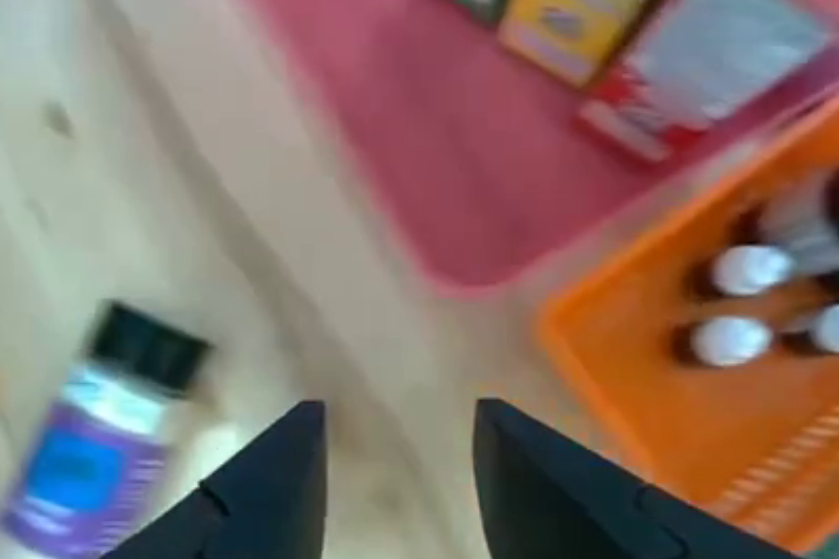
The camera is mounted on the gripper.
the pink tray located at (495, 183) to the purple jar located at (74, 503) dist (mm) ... 207
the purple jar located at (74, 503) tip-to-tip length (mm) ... 90
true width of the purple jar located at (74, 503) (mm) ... 44
